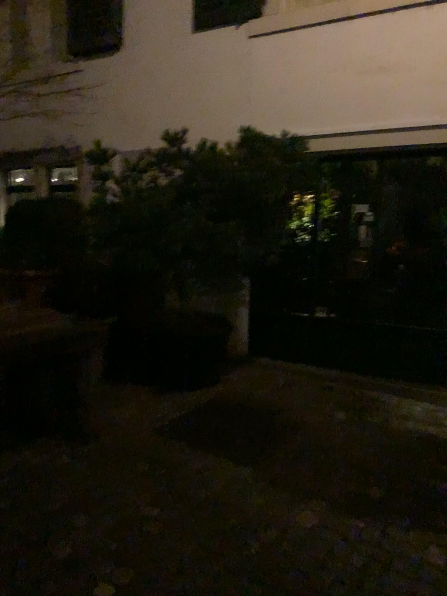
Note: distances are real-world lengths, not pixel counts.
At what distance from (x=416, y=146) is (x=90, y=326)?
287 centimetres

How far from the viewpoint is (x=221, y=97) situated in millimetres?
4695

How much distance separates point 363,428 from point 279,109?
280 centimetres

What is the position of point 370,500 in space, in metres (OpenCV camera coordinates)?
(0.78, 1.10, 2.61)

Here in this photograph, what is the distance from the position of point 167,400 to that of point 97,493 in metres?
1.34

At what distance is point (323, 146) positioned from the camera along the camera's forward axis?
4.27 metres

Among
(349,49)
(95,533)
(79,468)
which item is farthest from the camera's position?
(349,49)

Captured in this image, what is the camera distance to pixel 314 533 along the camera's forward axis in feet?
7.54

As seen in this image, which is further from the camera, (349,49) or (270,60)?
(270,60)

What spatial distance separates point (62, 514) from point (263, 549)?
0.95 meters

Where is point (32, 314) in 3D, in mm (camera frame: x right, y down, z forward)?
(-1176, 141, 3074)

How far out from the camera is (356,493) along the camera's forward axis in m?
2.67

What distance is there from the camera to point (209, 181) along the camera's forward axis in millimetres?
3533

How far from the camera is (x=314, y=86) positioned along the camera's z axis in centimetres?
426

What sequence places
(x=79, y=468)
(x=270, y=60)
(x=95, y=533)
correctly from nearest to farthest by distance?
(x=95, y=533)
(x=79, y=468)
(x=270, y=60)

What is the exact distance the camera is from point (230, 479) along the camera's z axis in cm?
275

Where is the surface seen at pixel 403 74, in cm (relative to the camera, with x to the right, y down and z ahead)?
(141, -170, 388)

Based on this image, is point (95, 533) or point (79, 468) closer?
point (95, 533)

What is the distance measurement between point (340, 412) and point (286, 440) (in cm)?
66

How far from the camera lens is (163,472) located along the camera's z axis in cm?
278

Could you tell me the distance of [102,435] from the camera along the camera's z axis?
316 cm

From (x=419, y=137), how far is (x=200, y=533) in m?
3.29
